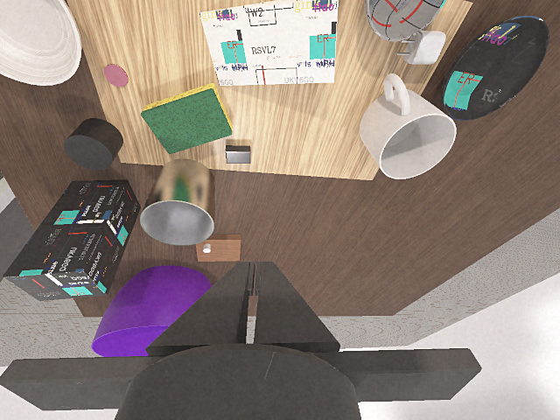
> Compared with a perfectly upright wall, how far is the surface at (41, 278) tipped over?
89 degrees
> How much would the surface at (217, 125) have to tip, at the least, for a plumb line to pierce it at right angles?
0 degrees
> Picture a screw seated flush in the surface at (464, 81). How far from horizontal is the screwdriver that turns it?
90 degrees
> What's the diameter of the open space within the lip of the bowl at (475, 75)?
11 cm
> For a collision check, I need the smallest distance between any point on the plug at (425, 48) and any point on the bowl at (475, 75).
2 cm
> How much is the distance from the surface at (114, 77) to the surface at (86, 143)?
9 cm
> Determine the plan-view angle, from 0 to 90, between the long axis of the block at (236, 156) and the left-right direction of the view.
5 degrees
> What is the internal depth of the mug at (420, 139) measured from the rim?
8 cm
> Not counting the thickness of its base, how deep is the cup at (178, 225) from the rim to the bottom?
9 cm
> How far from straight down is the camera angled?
47 degrees
